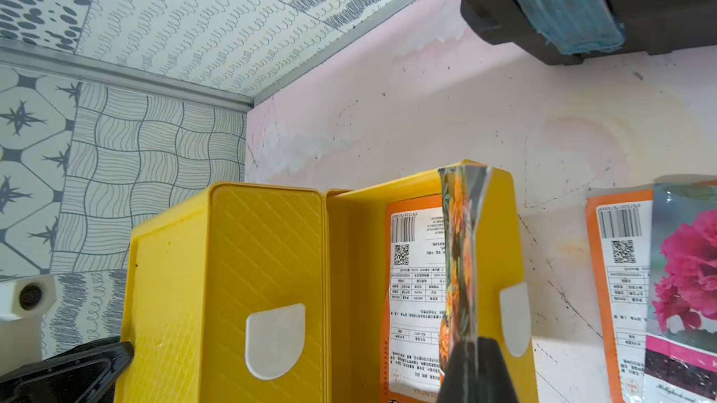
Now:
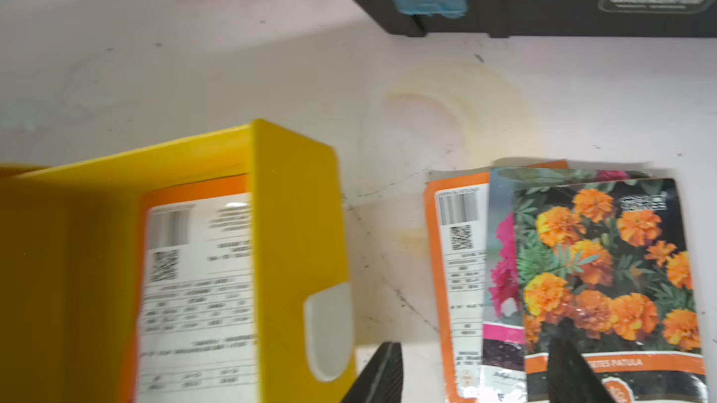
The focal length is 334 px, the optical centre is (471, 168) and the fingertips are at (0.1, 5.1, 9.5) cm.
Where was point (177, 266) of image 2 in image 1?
[408, 255]
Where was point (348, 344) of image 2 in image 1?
[527, 333]
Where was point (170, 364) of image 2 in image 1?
[407, 323]
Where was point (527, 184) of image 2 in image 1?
[698, 202]
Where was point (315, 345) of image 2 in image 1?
[506, 328]
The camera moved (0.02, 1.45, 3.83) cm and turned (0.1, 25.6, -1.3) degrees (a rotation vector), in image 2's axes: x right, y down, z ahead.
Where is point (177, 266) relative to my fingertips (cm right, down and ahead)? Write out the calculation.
Same point in image 1: (408, 255)
Lens distortion: small
Corrected for the turn = (408, 255) rotated by (-0.1, -25.6, 1.3) degrees = (223, 271)
Parallax in x = 223 - 177 = 46 px
Pixels from centre = 223 - 471 = -248 px
Depth = (focal length · move right - pixels from centre · move ahead) / parallax = (334 · 0.02 - (-248) · 3.83) / 46 = (6.68 - (-949.84)) / 46 = 956.52 / 46 = 20.8 cm
Right of the camera ≈ -18.4 cm
Down from the camera ≈ 5.7 cm
Offset = (right, down, depth) - fingertips = (-18.4, 5.7, 20.8) - (0.1, 5.1, 9.5) = (-18.5, 0.6, 11.3) cm
Between the fingers? no
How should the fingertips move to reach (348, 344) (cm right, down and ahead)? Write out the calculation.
Same point in image 1: (527, 333)
Lens distortion: small
Corrected for the turn = (527, 333) rotated by (-0.1, -25.6, 1.3) degrees = (371, 338)
Parallax in x = 371 - 348 = 23 px
Pixels from centre = 371 - 471 = -100 px
Depth = (focal length · move right - pixels from centre · move ahead) / parallax = (334 · 0.02 - (-100) · 3.83) / 23 = (6.68 - (-383)) / 23 = 389.68 / 23 = 16.9 cm
Right of the camera ≈ -6.3 cm
Down from the camera ≈ 8.4 cm
Offset = (right, down, depth) - fingertips = (-6.3, 8.4, 16.9) - (0.1, 5.1, 9.5) = (-6.4, 3.3, 7.4) cm
Between the fingers? no
